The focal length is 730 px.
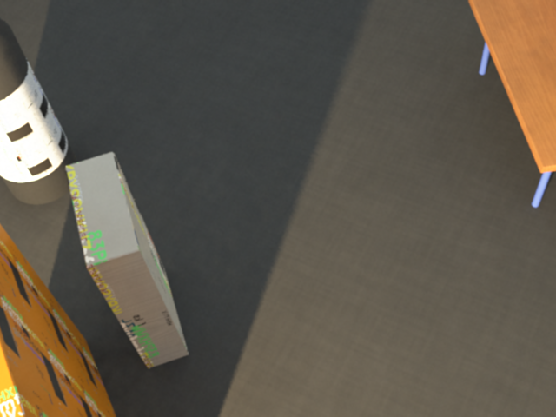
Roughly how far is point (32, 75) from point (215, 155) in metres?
0.20

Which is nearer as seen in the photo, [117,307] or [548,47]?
[117,307]

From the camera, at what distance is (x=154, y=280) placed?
1.755 ft

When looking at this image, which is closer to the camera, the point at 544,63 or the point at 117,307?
the point at 117,307

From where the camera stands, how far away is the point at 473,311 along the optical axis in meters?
0.65

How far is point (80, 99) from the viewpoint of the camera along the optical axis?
0.83 metres

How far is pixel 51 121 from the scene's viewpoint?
70.0 centimetres

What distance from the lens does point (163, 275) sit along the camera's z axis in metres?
0.66

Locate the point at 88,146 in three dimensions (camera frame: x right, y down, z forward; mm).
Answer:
(-206, -68, 791)

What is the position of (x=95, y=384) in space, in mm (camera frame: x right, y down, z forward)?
(-147, 142, 586)

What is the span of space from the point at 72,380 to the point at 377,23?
559mm

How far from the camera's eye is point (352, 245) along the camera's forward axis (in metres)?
0.69

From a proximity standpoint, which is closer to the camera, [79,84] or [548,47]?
[548,47]

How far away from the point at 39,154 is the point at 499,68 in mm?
443

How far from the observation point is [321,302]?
0.66 meters

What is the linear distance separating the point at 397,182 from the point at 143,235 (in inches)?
10.98

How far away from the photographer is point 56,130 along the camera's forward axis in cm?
71.2

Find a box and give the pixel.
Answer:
[124, 259]
